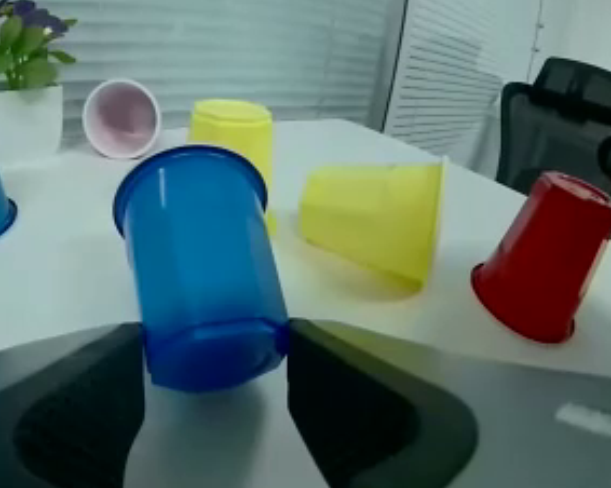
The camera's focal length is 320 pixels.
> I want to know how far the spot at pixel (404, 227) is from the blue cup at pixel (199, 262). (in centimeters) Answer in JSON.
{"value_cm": 10.4}
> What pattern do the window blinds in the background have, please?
Horizontal slats or lines
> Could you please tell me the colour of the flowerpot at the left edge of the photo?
The flowerpot is white.
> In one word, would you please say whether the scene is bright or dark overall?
Bright
